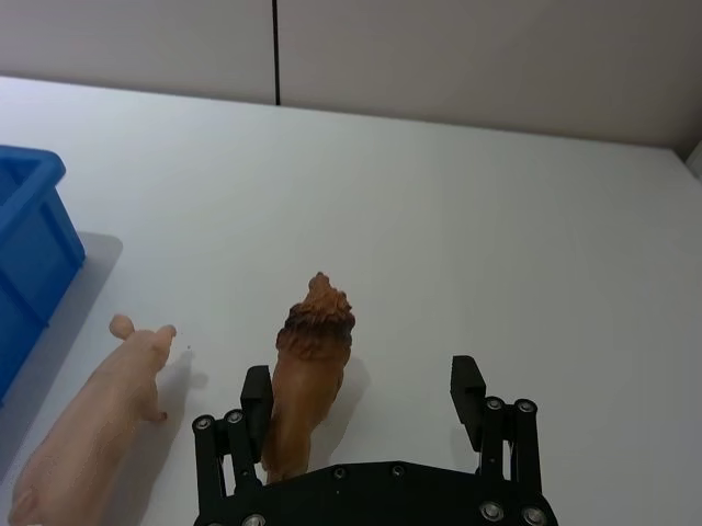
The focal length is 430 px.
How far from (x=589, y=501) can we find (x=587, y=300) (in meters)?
0.135

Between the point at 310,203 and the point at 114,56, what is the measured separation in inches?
10.77

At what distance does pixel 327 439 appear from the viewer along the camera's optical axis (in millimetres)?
215

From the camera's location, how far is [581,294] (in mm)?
297

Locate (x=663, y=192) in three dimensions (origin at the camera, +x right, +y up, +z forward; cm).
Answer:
(28.6, 6.5, 39.0)

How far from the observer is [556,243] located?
13.05 inches

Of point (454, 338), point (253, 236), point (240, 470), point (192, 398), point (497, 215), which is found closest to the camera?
point (240, 470)

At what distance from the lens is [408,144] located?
0.413 m

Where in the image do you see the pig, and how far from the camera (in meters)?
(94, 438), 0.161 meters

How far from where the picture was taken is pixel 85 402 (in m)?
0.170

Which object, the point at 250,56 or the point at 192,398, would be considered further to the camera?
the point at 250,56

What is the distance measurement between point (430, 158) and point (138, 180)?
0.252 meters

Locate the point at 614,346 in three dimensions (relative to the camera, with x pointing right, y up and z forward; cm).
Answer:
(16.6, -5.2, 26.8)

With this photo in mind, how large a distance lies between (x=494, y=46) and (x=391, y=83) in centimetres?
10.0

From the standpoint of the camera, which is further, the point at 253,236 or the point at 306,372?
the point at 253,236

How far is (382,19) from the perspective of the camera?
0.386 metres

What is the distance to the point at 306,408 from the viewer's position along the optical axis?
0.529 feet

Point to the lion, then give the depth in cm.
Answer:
[313, 366], 16.5 cm

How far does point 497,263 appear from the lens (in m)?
0.312
